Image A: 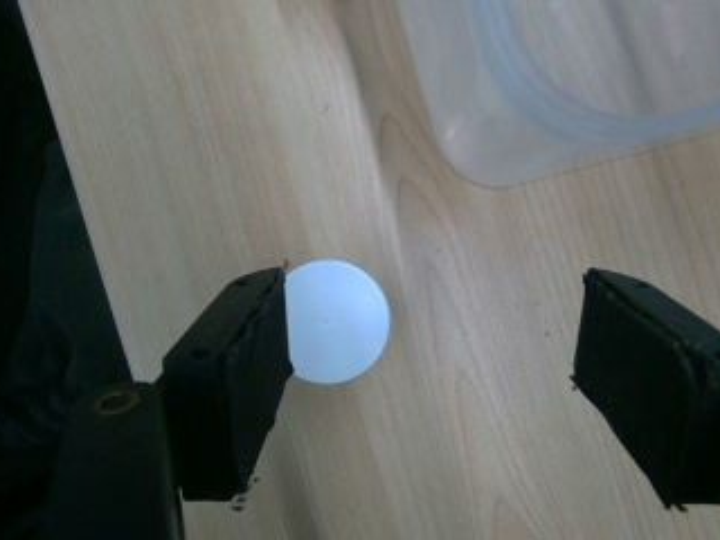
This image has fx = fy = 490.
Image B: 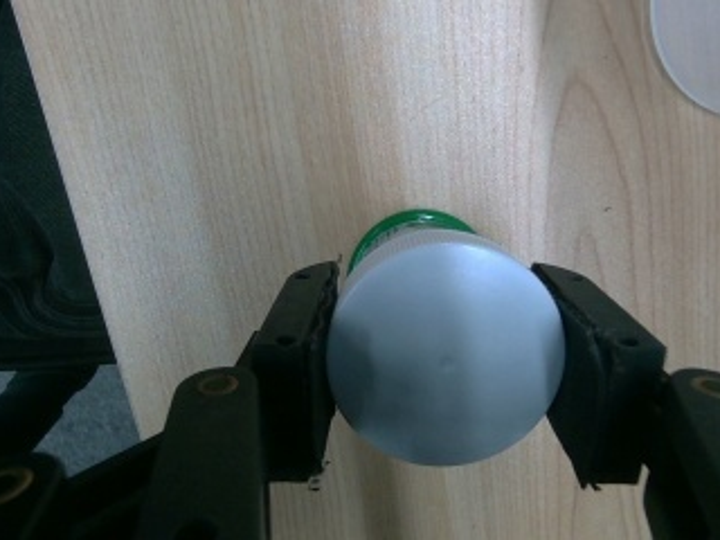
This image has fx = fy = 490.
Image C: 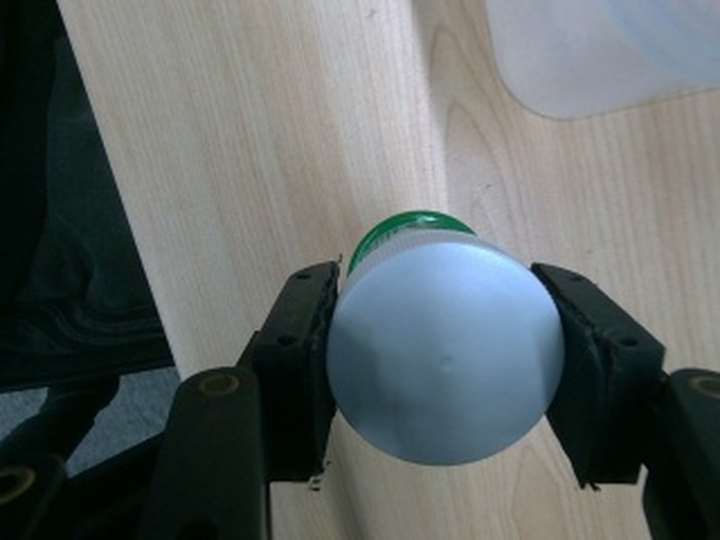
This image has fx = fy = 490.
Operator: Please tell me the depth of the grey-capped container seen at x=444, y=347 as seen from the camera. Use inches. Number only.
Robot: 3.2
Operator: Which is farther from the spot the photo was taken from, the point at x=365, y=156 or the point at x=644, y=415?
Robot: point at x=365, y=156
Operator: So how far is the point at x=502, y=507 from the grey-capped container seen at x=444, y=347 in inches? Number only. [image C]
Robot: 6.6
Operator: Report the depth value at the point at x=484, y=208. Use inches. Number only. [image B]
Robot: 5.0
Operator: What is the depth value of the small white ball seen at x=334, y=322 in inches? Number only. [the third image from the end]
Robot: 6.1
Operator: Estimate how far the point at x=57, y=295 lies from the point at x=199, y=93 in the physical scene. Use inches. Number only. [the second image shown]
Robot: 6.8
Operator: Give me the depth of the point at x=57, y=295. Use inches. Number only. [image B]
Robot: 9.7
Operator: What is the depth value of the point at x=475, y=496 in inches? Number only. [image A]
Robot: 8.3
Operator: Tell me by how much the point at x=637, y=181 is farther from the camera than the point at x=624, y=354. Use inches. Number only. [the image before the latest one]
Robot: 2.2
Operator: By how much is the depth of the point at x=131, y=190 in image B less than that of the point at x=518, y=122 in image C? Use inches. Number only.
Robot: 2.2
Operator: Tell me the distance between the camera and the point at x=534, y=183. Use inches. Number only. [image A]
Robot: 8.4
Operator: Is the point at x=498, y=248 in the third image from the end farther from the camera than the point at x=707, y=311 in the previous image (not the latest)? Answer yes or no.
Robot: Yes.
